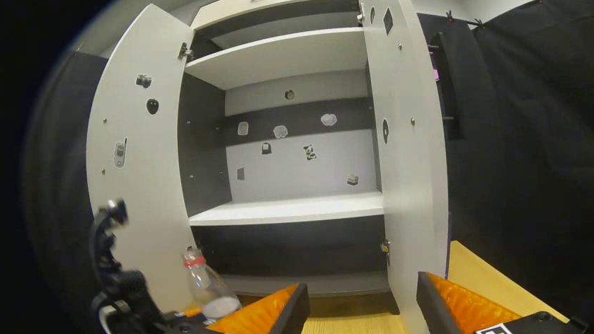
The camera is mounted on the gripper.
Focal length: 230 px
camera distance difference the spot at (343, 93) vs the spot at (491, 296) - 32 cm
